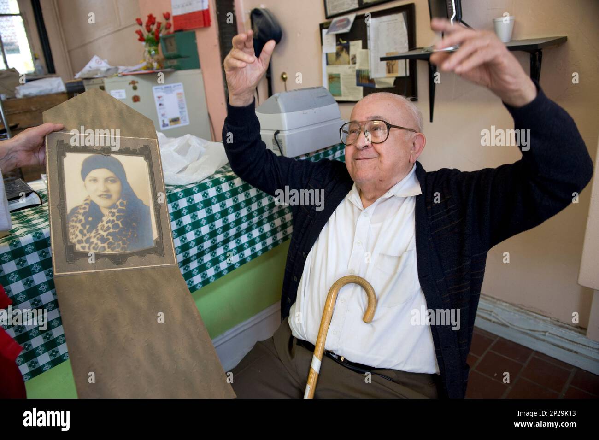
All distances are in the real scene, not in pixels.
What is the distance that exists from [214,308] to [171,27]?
290 centimetres

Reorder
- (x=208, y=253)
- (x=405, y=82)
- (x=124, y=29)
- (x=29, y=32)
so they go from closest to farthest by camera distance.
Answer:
(x=208, y=253), (x=405, y=82), (x=124, y=29), (x=29, y=32)

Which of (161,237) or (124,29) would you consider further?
(124,29)

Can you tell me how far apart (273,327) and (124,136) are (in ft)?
4.24

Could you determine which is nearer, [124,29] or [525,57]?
[525,57]

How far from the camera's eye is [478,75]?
3.06 feet

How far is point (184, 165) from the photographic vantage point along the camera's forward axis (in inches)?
61.0

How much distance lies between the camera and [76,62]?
5.93 metres

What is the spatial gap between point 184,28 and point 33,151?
269 centimetres

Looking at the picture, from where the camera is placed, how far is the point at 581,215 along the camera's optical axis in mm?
1718

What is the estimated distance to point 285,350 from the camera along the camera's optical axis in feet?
4.49

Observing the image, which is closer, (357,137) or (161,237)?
(161,237)

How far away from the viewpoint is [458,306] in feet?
3.86

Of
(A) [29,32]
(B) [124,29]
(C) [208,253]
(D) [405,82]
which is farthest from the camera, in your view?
(A) [29,32]

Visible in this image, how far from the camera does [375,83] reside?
7.53ft

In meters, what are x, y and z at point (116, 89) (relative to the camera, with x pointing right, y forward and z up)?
(-1.40, 3.05, 1.00)

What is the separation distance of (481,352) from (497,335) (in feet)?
0.61

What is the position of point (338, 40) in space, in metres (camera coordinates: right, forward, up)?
(0.24, 2.43, 1.10)

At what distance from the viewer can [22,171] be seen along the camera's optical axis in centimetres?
401

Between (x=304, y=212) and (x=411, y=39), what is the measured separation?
122 cm

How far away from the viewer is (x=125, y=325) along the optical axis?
0.92m

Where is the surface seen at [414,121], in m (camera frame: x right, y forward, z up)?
(0.39, 1.34, 0.33)

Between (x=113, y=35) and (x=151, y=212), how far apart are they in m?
4.57
